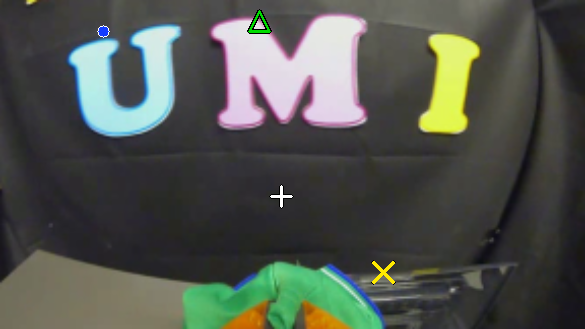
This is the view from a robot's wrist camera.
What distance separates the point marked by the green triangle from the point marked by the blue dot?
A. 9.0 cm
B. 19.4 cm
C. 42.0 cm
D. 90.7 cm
C
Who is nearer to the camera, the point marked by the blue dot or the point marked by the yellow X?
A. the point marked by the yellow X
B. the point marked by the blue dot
B
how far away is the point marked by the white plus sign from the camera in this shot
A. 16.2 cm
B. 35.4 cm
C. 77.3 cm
C
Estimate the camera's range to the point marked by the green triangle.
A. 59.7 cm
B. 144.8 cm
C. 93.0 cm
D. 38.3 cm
A
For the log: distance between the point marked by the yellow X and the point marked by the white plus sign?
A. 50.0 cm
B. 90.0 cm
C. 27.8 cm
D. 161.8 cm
A
